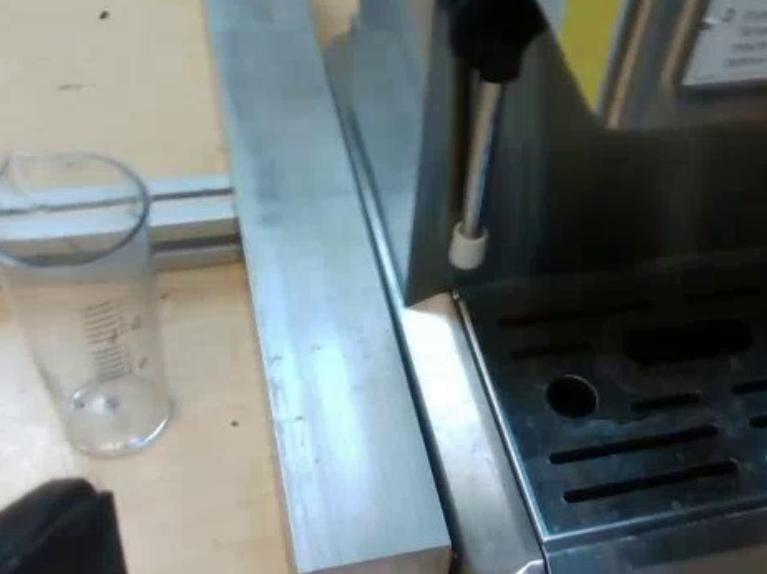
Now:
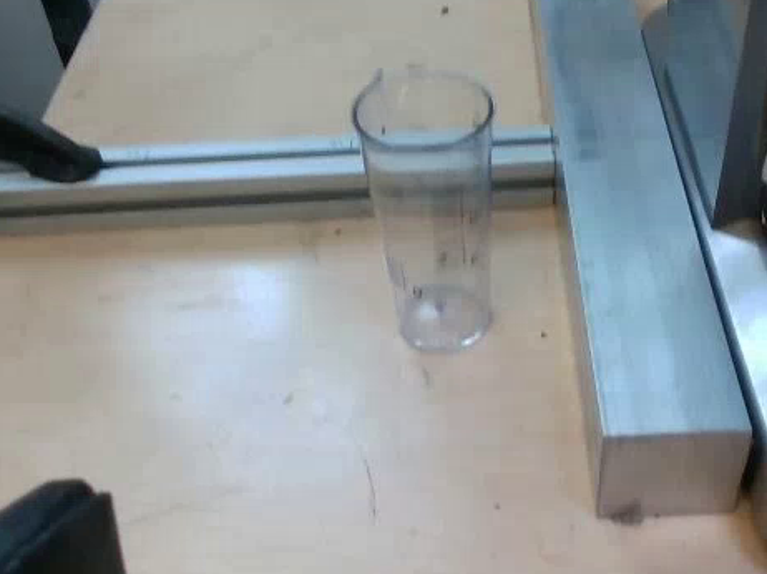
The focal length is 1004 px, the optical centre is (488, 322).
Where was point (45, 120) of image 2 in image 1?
out of view
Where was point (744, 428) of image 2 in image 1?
[442, 543]
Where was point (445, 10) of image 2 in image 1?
[105, 15]
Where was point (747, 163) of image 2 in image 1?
[435, 242]
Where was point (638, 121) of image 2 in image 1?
[323, 176]
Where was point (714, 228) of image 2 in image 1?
[408, 305]
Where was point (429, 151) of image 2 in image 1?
[69, 266]
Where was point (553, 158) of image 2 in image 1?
[233, 214]
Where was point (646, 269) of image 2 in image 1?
[337, 360]
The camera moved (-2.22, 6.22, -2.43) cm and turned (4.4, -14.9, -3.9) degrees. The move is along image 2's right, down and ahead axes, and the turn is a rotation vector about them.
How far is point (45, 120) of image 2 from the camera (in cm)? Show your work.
Match in image 1: out of view, so can't triangulate
Depth: about 56.6 cm
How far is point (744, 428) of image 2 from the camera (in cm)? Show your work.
Match in image 1: (442, 543)
Lens distortion: small
Corrected for the turn = (442, 543) rotated by (-4.4, 14.9, 3.9) degrees = (690, 637)
Disparity in y = 637 - 428 = 209 px
Pixels from centre = 637 - 322 = 315 px
Depth = (focal length * move down - pixels from centre * move ahead) / disparity = (1004 * 6.22 - 315 * (-2.43)) / 209 = (6244.88 - (-765.45)) / 209 = 7010.33 / 209 = 33.5 cm
